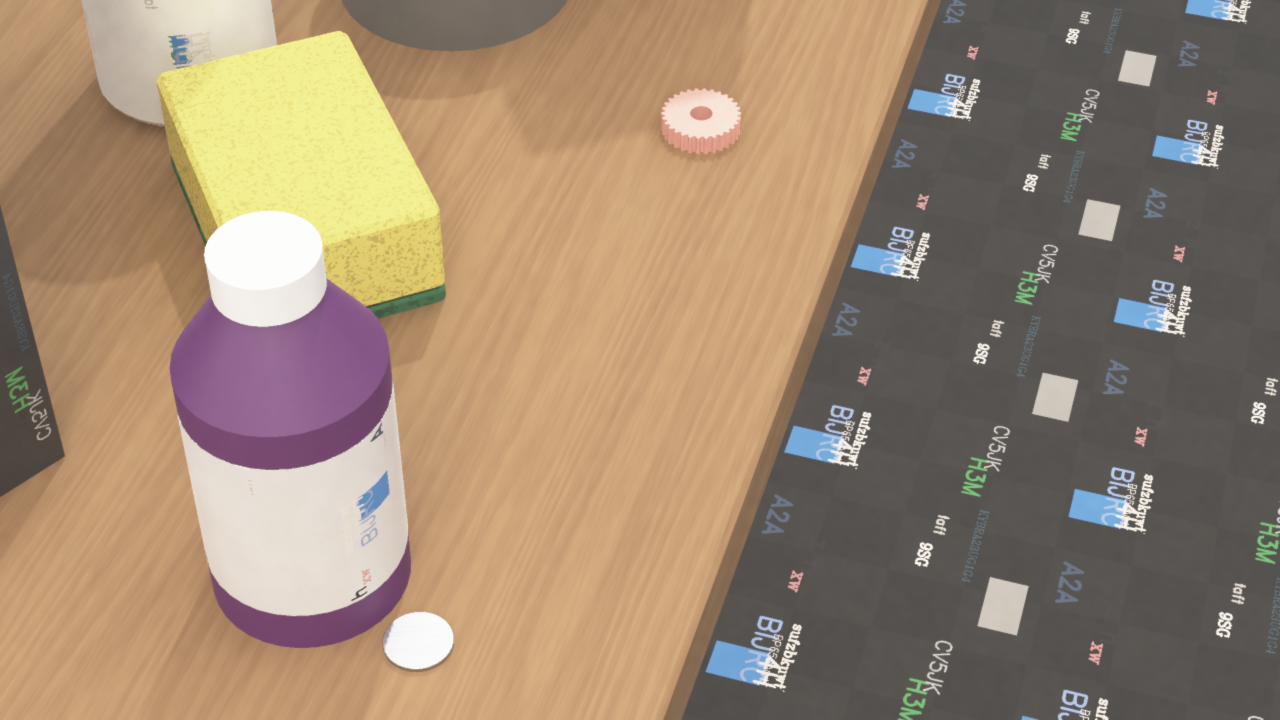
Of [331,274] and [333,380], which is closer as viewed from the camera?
[333,380]

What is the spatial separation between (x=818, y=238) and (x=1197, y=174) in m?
1.13

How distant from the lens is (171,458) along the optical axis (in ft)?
2.32

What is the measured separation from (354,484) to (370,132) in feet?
0.58

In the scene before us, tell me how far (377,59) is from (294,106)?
0.09 meters

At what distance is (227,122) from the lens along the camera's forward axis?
75.9 cm

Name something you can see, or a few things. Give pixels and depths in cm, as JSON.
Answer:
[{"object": "bottle", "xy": [291, 440], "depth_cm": 59.4}, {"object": "sponge", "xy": [308, 163], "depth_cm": 74.4}]

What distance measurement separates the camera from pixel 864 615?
59.74 inches

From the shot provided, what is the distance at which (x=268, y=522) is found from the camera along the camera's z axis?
2.021 ft

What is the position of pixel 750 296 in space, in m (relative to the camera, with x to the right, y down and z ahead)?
(0.037, -0.021, 0.760)

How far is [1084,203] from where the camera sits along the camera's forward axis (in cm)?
181.3

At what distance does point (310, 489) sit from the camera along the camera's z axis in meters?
0.61

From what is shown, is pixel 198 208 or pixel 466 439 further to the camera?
pixel 198 208

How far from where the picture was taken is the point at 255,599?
0.64 m

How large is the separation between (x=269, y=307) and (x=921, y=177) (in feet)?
4.28

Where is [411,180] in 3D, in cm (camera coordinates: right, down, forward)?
(-7.4, -5.8, 73.8)

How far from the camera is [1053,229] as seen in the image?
1791mm

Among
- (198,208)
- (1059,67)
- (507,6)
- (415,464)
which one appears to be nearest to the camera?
(415,464)
